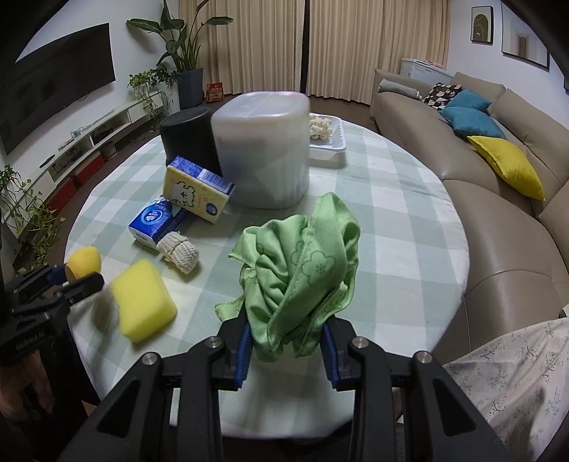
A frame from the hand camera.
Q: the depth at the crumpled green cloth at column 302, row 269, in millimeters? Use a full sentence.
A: In camera coordinates, the crumpled green cloth at column 302, row 269 has a depth of 87 millimeters.
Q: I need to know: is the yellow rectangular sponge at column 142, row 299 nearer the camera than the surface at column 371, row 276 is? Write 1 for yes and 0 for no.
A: 1
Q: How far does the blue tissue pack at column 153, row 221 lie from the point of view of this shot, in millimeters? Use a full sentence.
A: The blue tissue pack at column 153, row 221 is at a depth of 214 millimeters.
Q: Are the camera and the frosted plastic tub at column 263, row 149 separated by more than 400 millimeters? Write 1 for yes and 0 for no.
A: 0
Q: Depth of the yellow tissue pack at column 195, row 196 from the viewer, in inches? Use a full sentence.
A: Along the camera's viewing axis, the yellow tissue pack at column 195, row 196 is 8 inches out.
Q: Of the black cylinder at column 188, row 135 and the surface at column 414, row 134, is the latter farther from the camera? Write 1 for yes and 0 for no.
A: 1
